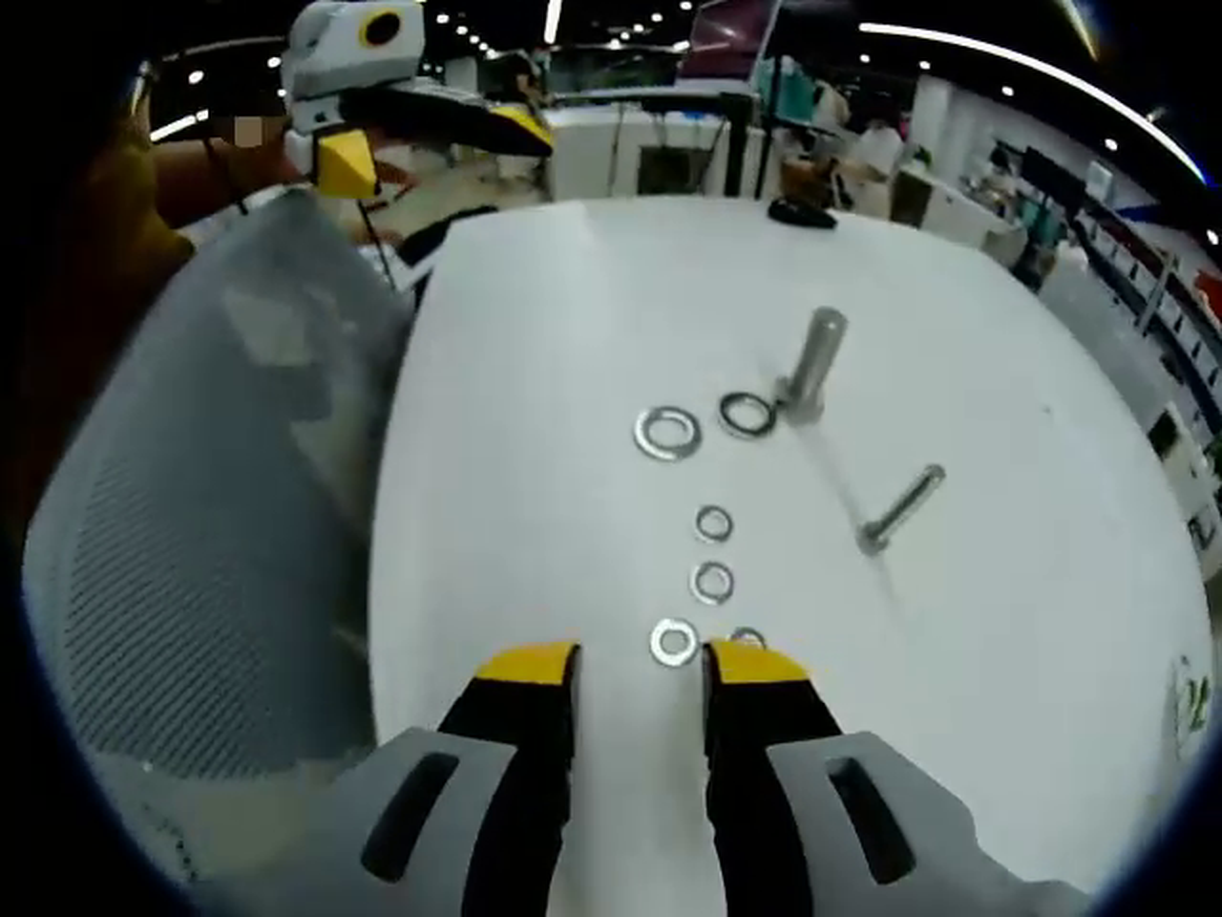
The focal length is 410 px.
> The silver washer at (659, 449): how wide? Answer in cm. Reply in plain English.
A grasp on the silver washer at (659, 449) requires a jaw opening of about 3.5 centimetres.
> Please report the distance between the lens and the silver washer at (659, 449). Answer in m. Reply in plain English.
From the viewpoint of this photo, the silver washer at (659, 449) is 0.203 metres away.
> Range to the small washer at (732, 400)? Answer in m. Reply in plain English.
Along the camera's viewing axis, the small washer at (732, 400) is 0.225 metres out.
